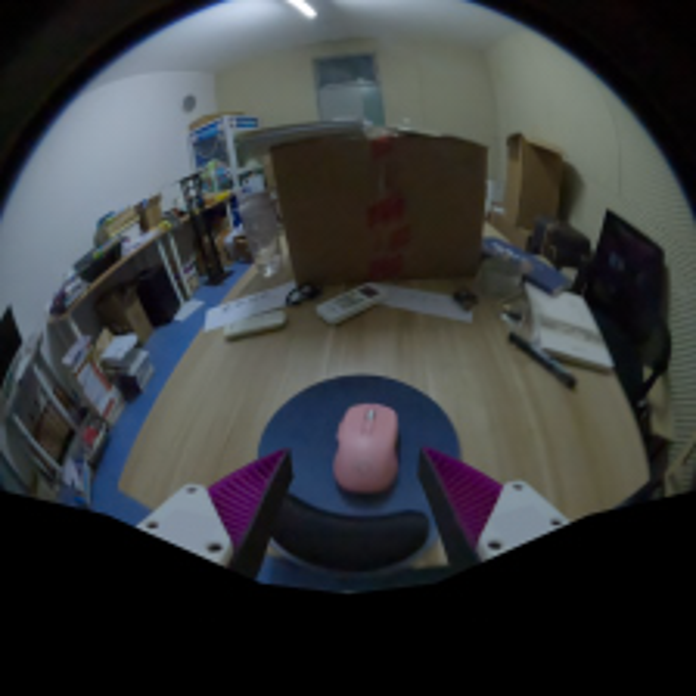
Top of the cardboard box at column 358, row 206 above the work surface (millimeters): 303
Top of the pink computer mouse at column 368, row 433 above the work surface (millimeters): 40
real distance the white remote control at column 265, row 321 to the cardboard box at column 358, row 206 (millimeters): 276
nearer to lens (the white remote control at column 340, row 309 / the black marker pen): black marker pen
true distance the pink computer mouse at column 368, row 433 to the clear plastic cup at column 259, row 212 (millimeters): 533
